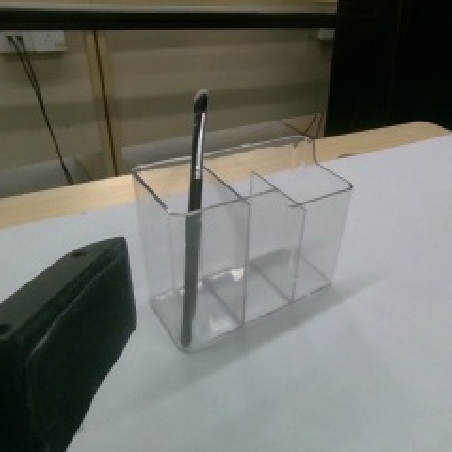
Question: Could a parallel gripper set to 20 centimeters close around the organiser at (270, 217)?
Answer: yes

